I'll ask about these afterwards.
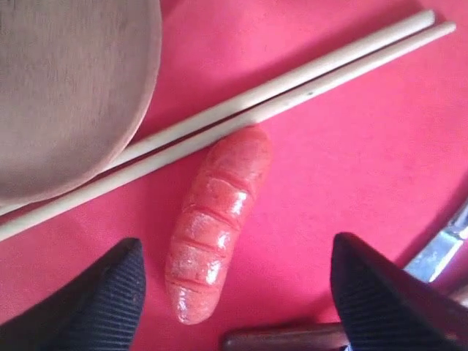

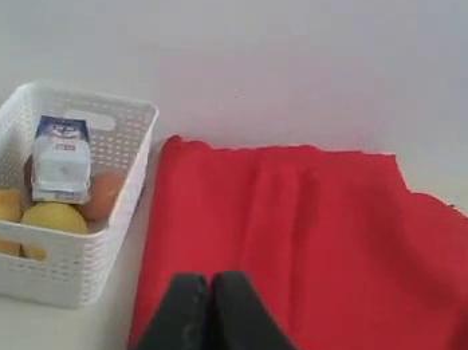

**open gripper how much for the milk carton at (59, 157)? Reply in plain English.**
My estimate is 0.054 meters.

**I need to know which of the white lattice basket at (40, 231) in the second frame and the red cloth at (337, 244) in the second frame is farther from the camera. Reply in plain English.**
It would be the red cloth.

